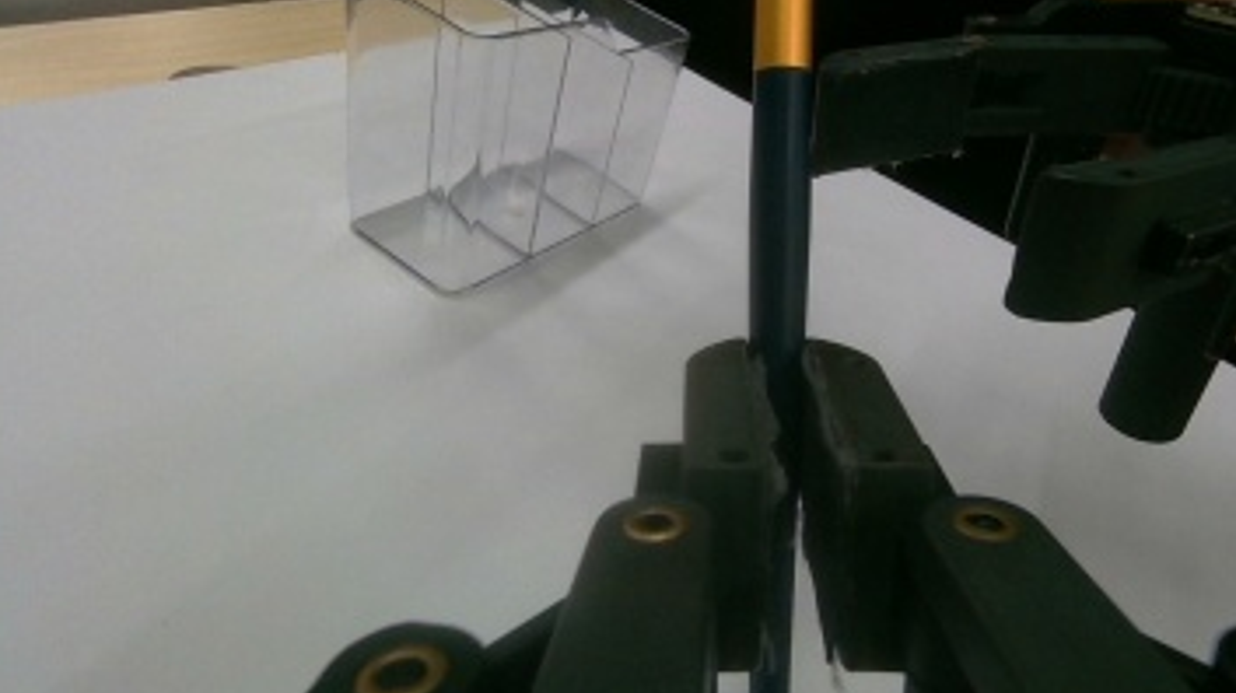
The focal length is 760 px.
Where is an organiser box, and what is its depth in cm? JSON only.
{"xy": [509, 103], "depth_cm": 24.8}
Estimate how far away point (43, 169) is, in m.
0.268
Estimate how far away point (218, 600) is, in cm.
18.2
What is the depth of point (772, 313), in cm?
8.9
